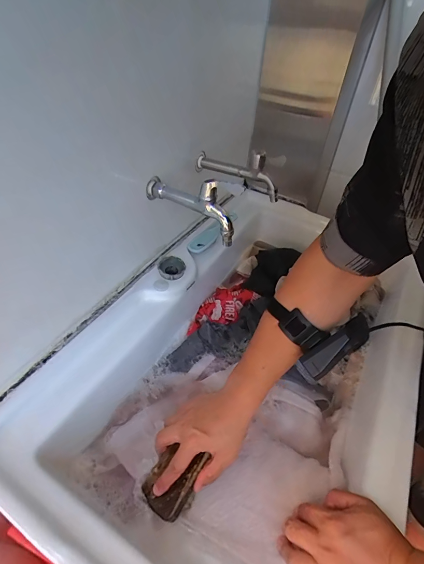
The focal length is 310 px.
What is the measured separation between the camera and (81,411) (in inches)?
18.25

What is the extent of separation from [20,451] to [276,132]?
925mm

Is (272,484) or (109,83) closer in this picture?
(109,83)

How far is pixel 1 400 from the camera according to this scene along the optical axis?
417mm

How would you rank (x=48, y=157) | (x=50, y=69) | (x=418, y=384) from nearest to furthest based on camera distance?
(x=50, y=69) < (x=48, y=157) < (x=418, y=384)

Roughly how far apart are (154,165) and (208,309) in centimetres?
30.8

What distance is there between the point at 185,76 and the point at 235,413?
537 millimetres

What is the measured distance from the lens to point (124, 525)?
0.42 metres

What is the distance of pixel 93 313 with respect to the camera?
0.52 metres

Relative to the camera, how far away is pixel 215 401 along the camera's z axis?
449 millimetres

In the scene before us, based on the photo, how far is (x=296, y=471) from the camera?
1.457 ft

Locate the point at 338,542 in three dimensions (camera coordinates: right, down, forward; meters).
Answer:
(0.129, 0.266, 0.319)

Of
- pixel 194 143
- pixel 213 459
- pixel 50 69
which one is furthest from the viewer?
pixel 194 143

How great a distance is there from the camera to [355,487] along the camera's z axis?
420 mm

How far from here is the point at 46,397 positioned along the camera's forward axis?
441 mm

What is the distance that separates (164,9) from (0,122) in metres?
0.29

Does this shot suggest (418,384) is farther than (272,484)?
Yes

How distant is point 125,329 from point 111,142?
292 mm

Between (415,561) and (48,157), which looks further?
(48,157)

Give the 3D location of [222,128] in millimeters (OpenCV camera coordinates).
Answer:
(22, -335, 678)

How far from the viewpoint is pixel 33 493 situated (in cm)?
37.3

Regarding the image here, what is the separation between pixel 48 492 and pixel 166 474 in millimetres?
143

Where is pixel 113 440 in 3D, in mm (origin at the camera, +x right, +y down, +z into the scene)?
(-162, 260, 511)
